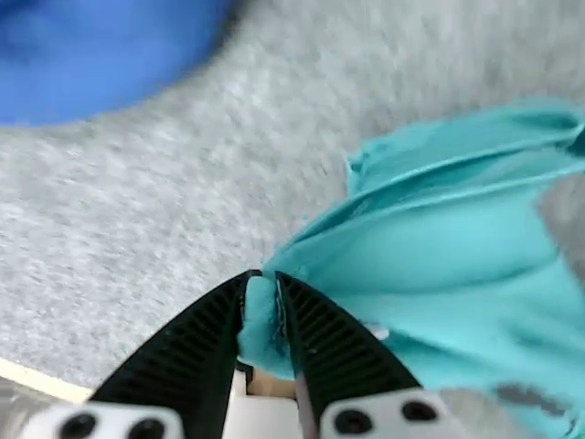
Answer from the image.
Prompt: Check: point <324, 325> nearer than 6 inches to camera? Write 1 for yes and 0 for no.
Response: 1

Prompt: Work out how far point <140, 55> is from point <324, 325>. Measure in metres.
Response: Roughly 0.106 metres

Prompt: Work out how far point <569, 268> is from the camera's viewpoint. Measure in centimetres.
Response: Roughly 20.9 centimetres

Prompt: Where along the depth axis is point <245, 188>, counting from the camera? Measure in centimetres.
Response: Roughly 19.3 centimetres

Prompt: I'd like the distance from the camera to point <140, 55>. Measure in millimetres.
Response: Roughly 140 millimetres

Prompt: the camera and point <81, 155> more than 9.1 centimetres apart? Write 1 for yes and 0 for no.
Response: 1

